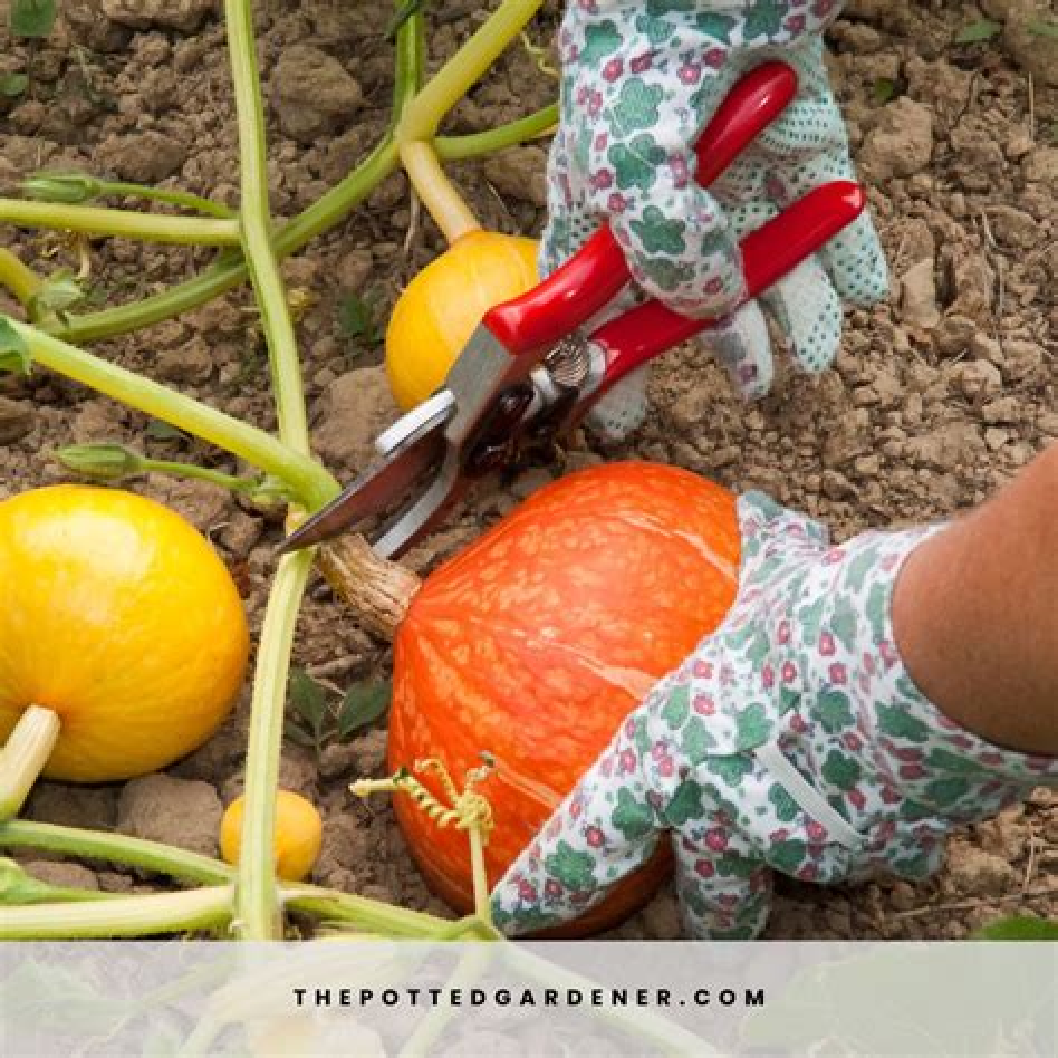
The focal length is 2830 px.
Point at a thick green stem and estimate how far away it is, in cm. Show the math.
Position in the image: (268, 755)
Endpoints: (251, 938), (291, 554)
Span in the image = √((291 - 251)² + (938 - 554)²) = 386 px
Actual span ≈ 11.3 cm
Depth = focal length × actual span / span in the image = 2830 × 11.3 / 386 = 82.8 cm
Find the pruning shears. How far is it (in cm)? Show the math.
Position in the image: (561, 349)
Endpoints: (284, 550), (793, 94)
Span in the image = √((793 - 284)² + (550 - 94)²) = 683 px
Actual span ≈ 21.2 cm
Depth = focal length × actual span / span in the image = 2830 × 21.2 / 683 = 87.8 cm
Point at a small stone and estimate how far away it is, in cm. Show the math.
Position in the image: (170, 811)
Endpoints: (119, 800), (219, 824)
Span in the image = √((219 - 119)² + (824 - 800)²) = 103 px
Actual span ≈ 3.4 cm
Depth = focal length × actual span / span in the image = 2830 × 3.4 / 103 = 93.4 cm
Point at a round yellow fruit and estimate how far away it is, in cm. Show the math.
Position in the image: (451, 309)
Endpoints: (389, 382), (512, 235)
Span in the image = √((512 - 389)² + (382 - 235)²) = 192 px
Actual span ≈ 6.5 cm
Depth = focal length × actual span / span in the image = 2830 × 6.5 / 192 = 95.8 cm
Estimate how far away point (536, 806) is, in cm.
86.6
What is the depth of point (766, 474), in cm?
98.3
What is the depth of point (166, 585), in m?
0.893
